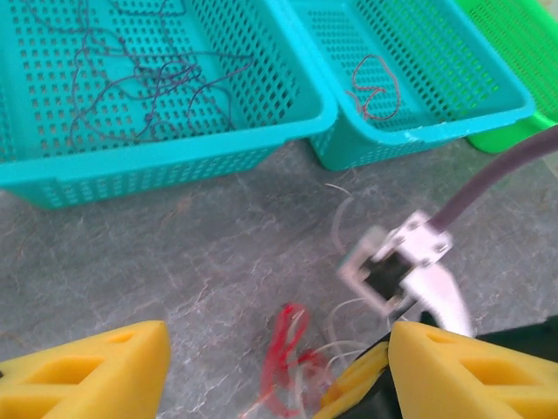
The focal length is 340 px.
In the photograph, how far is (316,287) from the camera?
12.21 inches

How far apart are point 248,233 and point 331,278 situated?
0.087m

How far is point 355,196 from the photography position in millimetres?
373

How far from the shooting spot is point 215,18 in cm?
37.3

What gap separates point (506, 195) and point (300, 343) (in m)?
0.367

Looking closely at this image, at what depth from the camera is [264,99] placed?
32.5cm

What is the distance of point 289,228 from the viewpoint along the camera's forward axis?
0.329 metres

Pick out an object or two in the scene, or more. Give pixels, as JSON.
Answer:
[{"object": "black wire", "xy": [155, 94]}]

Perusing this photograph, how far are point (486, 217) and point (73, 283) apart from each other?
453 millimetres

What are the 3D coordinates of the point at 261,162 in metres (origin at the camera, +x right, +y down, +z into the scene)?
(-0.013, -0.049, 0.354)

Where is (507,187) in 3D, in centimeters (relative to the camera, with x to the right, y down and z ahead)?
(32.3, -3.2, 47.1)

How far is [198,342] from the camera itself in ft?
0.846

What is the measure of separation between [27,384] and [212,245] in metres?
0.235

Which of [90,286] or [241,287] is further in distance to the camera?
[241,287]

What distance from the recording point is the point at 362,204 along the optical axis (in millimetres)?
371

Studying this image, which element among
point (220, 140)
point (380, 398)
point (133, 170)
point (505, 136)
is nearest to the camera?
point (380, 398)

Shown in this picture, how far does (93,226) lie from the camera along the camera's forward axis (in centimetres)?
27.2

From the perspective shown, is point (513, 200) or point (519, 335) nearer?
point (519, 335)
